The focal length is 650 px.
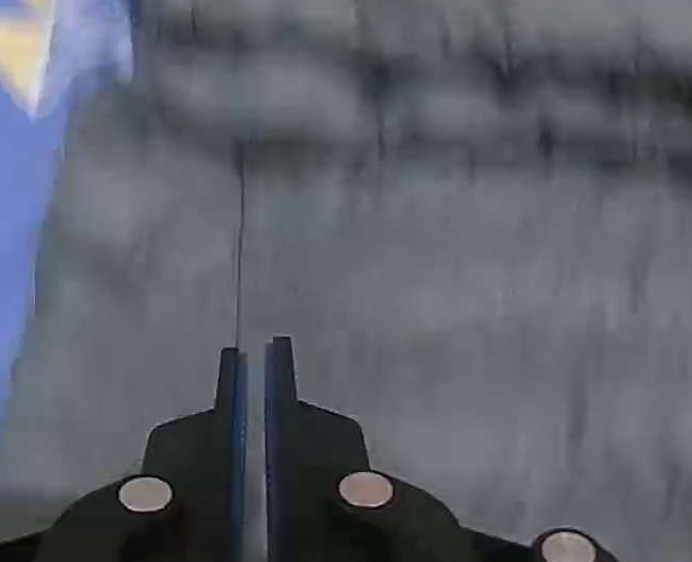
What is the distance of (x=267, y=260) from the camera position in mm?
202

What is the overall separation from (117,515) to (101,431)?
10.9 centimetres

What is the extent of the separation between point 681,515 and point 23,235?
246 millimetres

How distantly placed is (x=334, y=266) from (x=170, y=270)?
0.051 m

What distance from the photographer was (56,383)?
180 millimetres

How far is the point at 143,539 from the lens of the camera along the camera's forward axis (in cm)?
7.3

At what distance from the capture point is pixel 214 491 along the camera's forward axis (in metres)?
0.085

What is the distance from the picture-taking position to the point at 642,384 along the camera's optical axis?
0.650ft

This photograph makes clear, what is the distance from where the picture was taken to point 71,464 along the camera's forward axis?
0.169m

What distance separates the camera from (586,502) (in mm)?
181

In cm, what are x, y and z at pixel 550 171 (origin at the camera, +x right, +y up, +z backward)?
(7.7, 3.8, -23.1)

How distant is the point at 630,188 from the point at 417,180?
0.086 metres

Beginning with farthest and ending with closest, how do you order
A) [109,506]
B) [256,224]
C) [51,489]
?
[256,224]
[51,489]
[109,506]

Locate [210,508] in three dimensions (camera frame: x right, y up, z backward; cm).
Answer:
(-1.7, -3.1, -8.2)

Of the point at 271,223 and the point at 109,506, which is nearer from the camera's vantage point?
the point at 109,506

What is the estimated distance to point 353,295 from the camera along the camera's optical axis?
199mm

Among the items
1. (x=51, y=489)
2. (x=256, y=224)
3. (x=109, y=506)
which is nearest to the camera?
(x=109, y=506)

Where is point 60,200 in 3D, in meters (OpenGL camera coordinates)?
(-0.095, 0.026, -0.202)

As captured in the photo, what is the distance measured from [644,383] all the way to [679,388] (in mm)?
15

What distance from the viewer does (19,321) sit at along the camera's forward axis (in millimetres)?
197

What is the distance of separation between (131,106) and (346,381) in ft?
0.407

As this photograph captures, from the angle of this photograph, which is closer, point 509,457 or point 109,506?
point 109,506

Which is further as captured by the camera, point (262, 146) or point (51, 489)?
point (262, 146)
